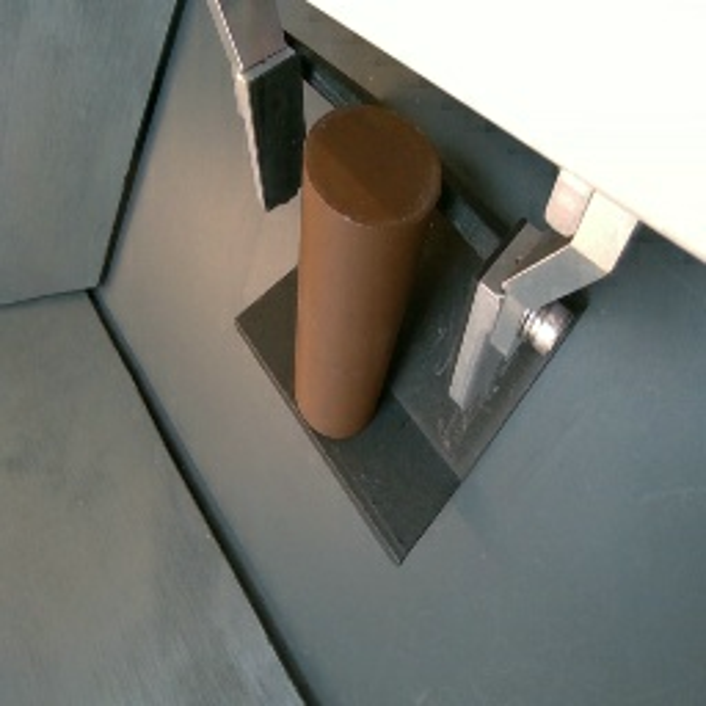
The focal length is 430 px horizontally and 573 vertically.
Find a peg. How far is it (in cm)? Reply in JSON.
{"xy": [359, 271], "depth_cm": 12.3}
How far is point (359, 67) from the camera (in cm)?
21.1
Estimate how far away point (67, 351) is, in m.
0.337
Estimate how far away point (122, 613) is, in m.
0.271
